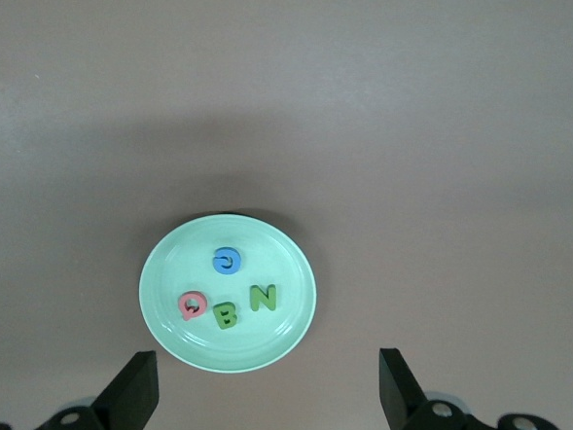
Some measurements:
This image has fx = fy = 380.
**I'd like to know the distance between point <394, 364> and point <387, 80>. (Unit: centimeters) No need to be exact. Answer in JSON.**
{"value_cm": 33}

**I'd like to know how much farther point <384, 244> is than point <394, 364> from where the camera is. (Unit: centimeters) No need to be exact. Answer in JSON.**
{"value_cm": 31}

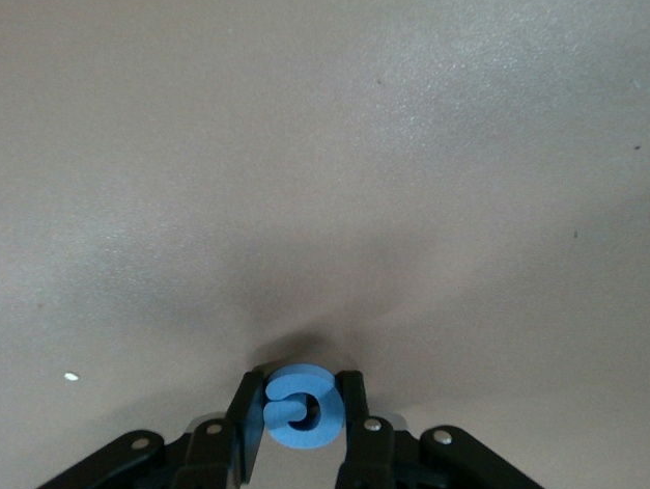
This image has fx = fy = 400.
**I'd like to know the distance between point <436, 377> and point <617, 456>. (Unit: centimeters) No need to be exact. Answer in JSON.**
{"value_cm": 8}

